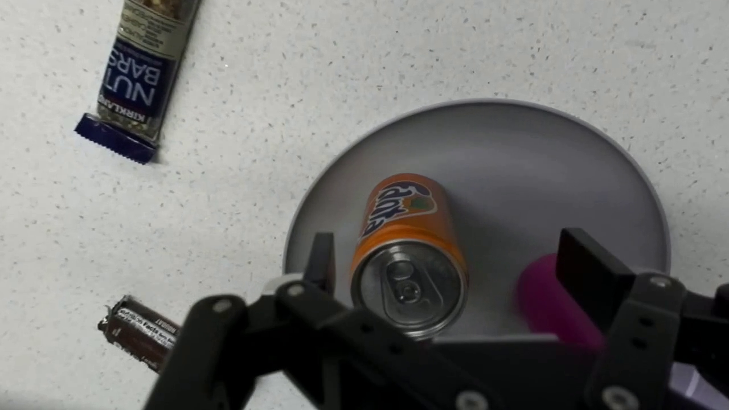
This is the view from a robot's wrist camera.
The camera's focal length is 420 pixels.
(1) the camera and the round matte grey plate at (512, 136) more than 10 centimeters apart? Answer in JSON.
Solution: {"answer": true}
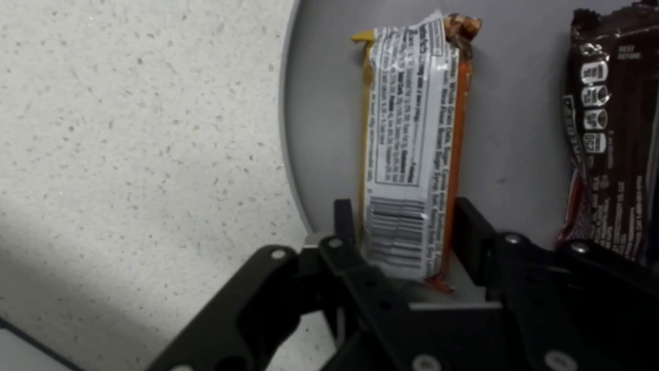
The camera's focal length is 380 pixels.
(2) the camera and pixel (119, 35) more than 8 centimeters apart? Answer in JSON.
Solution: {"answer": true}
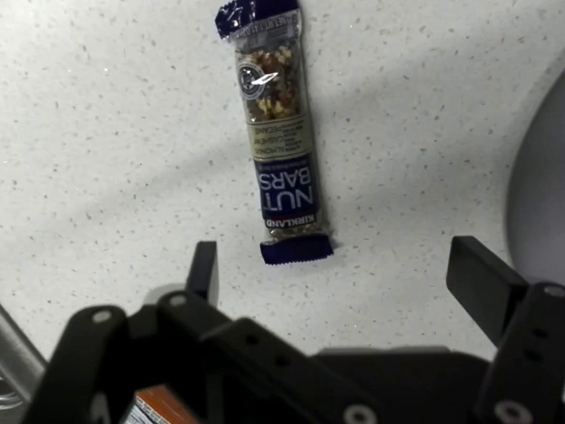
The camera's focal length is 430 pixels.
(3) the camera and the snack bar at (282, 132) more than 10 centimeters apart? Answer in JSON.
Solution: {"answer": true}
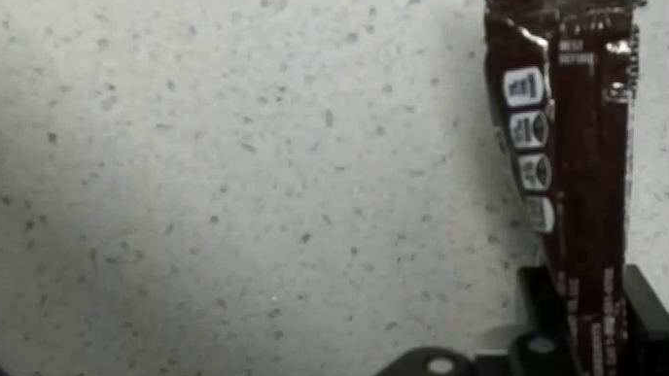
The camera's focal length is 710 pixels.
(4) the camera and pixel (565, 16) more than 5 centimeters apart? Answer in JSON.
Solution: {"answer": true}
